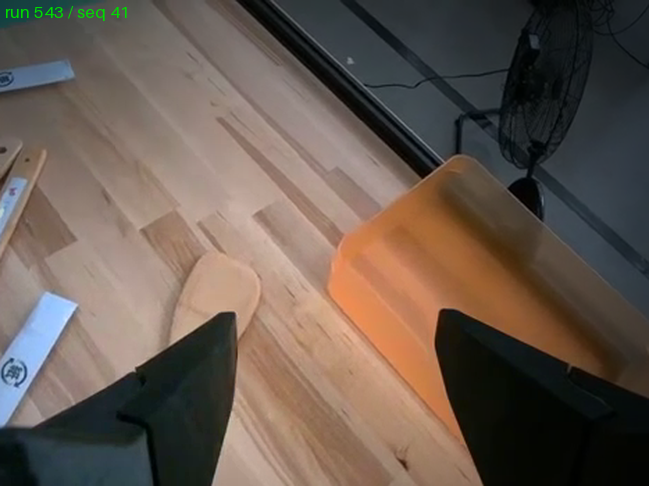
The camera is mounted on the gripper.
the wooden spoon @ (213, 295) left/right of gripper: Left.
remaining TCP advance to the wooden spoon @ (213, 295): 0.244 m.
